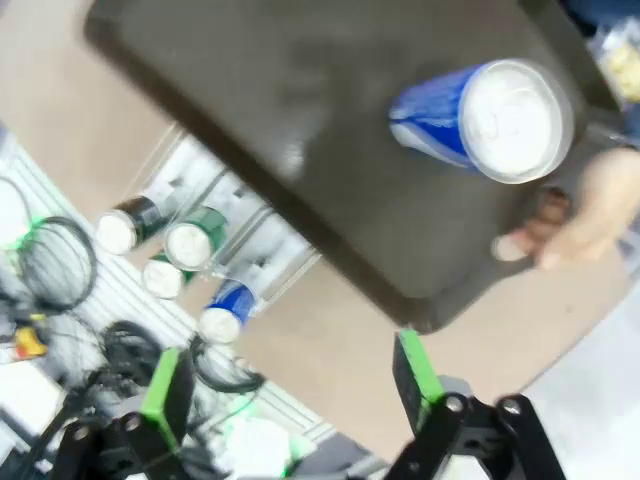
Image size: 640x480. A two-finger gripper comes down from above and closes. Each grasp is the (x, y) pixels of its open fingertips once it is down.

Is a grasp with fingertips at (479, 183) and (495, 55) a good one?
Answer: Yes

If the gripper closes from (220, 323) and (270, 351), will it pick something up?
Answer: No

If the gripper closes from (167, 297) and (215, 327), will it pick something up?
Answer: No

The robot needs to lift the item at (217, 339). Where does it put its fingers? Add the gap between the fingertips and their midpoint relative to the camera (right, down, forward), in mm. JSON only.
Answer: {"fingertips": [[200, 299], [251, 327]], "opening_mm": 69, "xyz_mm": [-112, 77, 417]}

